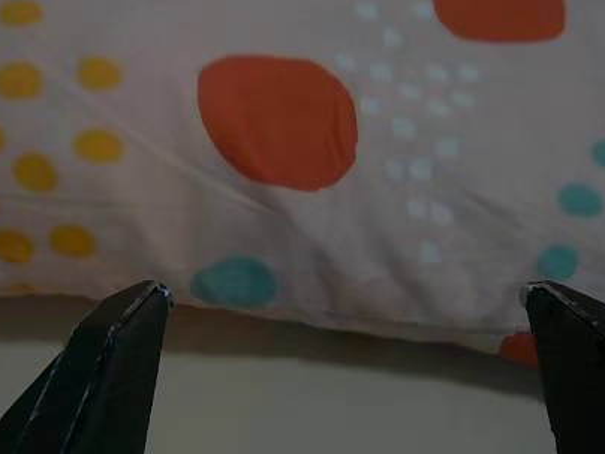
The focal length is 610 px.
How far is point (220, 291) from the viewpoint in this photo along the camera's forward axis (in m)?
0.228

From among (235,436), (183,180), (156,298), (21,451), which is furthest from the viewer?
(235,436)

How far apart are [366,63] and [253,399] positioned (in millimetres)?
143

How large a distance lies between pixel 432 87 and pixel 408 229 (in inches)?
2.31

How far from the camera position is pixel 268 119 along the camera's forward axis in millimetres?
223

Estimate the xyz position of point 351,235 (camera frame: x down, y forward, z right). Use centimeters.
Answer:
(0.3, 22.0, 1.7)

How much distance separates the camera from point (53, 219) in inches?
8.63

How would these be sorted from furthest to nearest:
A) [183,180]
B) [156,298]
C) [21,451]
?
[183,180] > [156,298] > [21,451]

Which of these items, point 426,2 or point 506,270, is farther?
point 426,2

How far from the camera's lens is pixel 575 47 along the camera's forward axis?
252 millimetres

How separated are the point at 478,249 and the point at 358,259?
0.144 ft

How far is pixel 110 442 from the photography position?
0.258 ft

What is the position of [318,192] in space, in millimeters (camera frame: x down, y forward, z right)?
(-12, 219, 5)

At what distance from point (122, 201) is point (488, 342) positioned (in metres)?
0.145

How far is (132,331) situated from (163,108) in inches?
5.68

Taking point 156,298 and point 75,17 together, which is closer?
point 156,298

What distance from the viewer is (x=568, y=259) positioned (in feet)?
0.727

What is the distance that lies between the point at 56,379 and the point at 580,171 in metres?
0.206

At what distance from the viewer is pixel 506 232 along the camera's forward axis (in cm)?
22.4

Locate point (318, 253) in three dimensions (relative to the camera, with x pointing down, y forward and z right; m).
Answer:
(0.010, 0.220, 0.005)

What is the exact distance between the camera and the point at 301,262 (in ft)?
0.727

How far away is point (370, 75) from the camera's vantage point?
0.781 ft

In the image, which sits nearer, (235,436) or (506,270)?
(506,270)
